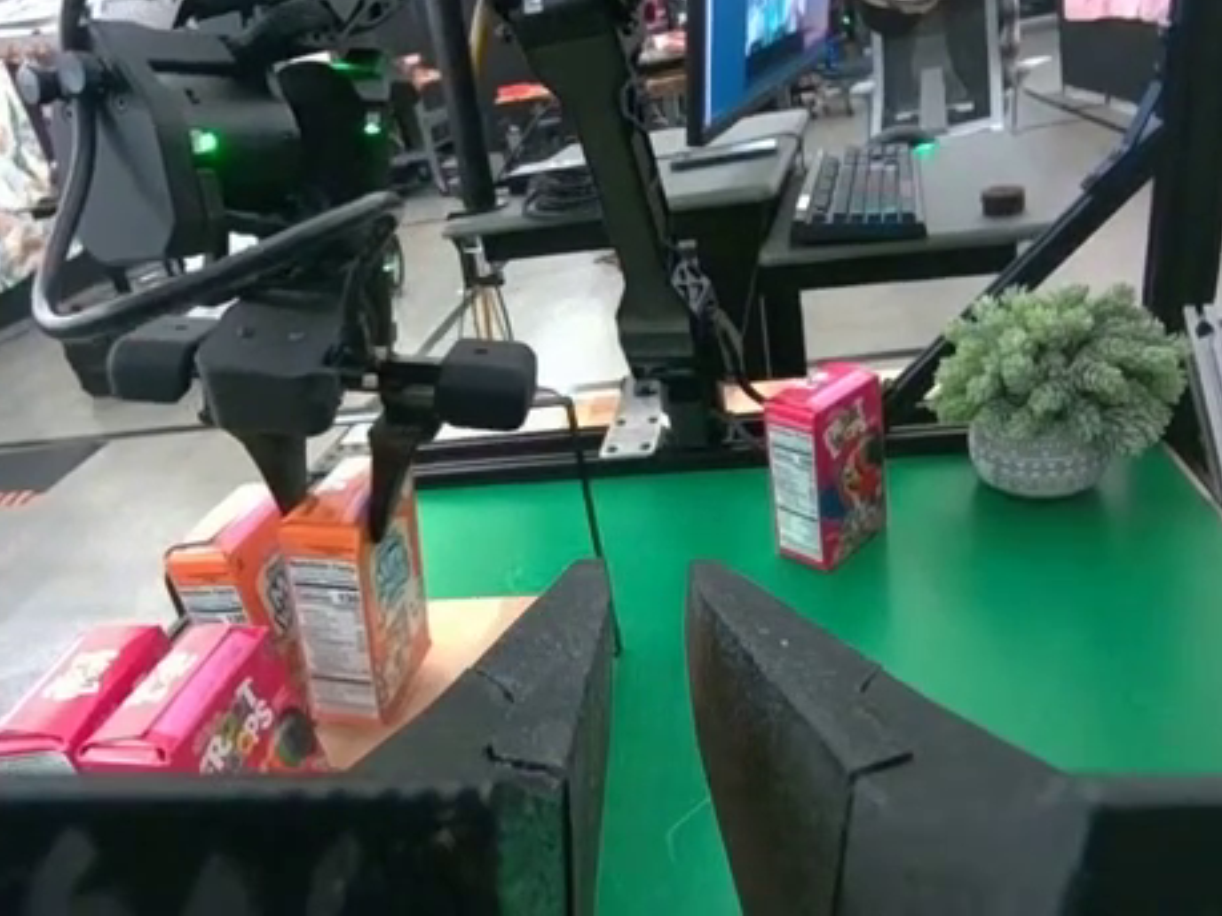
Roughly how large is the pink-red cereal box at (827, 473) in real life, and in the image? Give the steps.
True span ~ 13.4 cm
Endpoints: (820, 369), (835, 565)
Span in pixels = sqrt((835 - 820)**2 + (565 - 369)**2) = 197 px
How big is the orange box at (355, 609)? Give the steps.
True span ~ 13.3 cm
Endpoints: (341, 465), (366, 719)
Span in pixels = sqrt((366 - 341)**2 + (719 - 465)**2) = 255 px
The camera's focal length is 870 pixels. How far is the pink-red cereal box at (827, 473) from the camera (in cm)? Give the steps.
Distance from the camera = focal length * true span / span in pixels = 870 * 13.4 / 197 = 59.2 cm
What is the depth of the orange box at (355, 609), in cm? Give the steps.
Distance from the camera = focal length * true span / span in pixels = 870 * 13.3 / 255 = 45.4 cm
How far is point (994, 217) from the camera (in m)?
1.043
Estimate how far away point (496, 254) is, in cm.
120.4
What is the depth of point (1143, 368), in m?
0.554
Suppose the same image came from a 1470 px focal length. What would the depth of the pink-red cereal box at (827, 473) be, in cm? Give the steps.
Distance from the camera = focal length * true span / span in pixels = 1470 * 13.4 / 197 = 100.0 cm
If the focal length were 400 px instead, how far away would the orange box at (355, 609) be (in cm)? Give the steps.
Distance from the camera = focal length * true span / span in pixels = 400 * 13.3 / 255 = 20.9 cm
